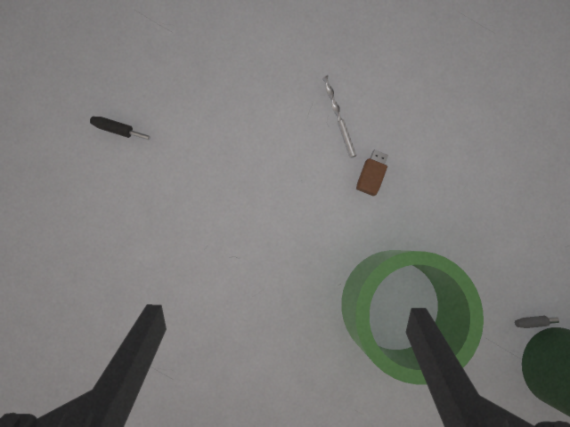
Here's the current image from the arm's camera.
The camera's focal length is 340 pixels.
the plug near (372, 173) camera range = 11.6 inches
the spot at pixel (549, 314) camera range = 11.9 inches
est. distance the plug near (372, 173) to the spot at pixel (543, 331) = 8.1 inches
